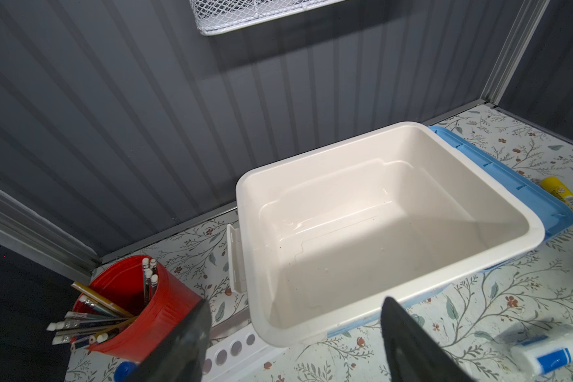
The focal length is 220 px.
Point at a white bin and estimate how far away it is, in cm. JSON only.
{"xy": [375, 217], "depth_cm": 46.6}
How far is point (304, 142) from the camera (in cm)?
56.4
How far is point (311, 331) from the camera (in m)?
0.207
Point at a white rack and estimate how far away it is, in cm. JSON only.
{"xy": [227, 8], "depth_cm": 25.3}
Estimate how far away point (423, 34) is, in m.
0.501
